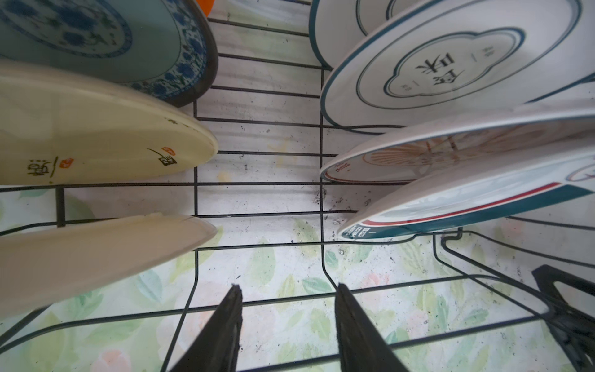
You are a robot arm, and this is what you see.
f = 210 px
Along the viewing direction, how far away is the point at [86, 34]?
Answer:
10.3 centimeters
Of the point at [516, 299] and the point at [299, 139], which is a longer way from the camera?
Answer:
the point at [516, 299]
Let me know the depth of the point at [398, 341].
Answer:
25.5 centimeters
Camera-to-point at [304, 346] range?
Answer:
22.9 centimeters
